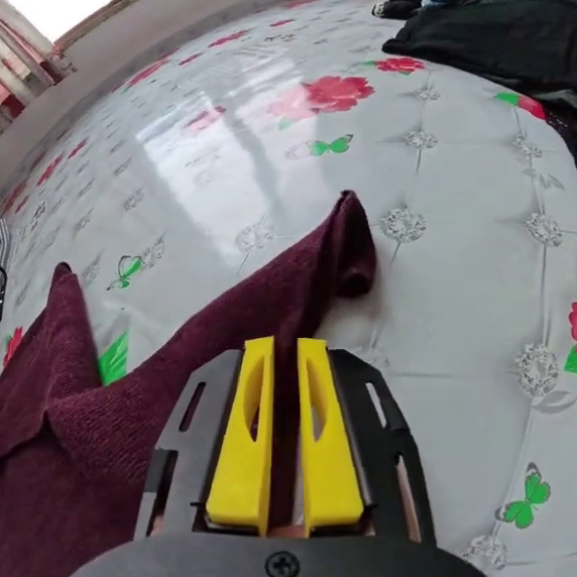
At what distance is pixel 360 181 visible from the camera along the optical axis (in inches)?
10.03

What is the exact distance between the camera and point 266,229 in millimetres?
254

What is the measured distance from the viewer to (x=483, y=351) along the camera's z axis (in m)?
0.15

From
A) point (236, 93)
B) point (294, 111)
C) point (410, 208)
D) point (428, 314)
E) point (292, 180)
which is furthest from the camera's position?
point (236, 93)

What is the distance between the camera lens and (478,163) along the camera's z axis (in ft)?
0.77

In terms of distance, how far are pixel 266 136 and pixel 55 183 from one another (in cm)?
71.8

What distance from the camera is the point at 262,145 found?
0.33m

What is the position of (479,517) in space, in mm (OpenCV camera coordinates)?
(115, 123, 105)

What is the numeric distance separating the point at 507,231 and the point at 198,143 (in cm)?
40.0

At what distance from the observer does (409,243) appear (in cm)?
20.8

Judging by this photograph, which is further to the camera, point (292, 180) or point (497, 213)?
point (292, 180)

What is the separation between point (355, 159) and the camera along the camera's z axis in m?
0.27

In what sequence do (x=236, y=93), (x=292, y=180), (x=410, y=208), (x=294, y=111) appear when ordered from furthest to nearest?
(x=236, y=93)
(x=294, y=111)
(x=292, y=180)
(x=410, y=208)

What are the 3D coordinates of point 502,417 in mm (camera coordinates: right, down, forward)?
(133, 70, 131)

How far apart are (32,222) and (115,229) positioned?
511 mm

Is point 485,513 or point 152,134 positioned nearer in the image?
point 485,513

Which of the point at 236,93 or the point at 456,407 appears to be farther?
the point at 236,93

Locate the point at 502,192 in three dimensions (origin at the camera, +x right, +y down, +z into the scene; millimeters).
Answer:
(191, -96, 212)

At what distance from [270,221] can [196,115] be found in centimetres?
36.0

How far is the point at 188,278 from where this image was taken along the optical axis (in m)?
0.25

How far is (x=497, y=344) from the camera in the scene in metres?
0.15

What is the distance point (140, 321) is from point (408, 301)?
231 millimetres

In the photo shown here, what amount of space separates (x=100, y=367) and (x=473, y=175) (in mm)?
405
